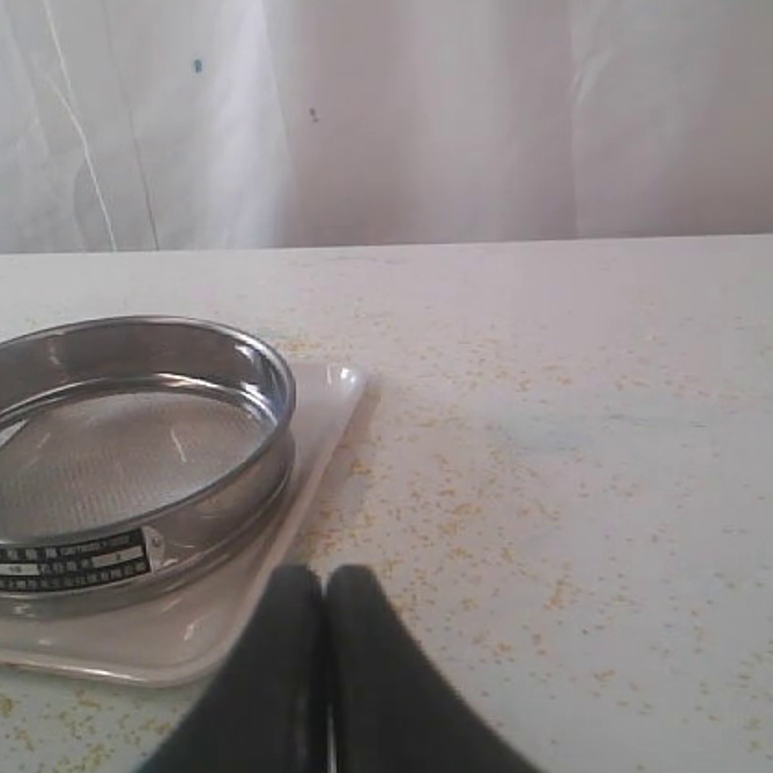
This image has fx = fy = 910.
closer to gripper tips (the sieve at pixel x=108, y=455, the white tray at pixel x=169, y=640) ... the white tray
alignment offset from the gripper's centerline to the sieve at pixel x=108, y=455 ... 10.6 cm left; 13.2 cm down
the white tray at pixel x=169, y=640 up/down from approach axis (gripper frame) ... 15.3 cm down
